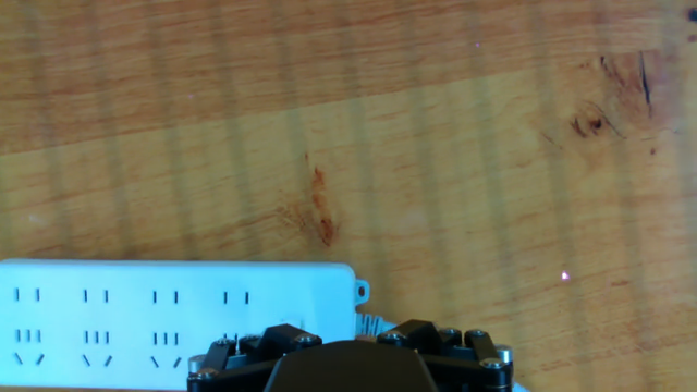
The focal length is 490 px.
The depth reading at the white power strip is 296 mm.
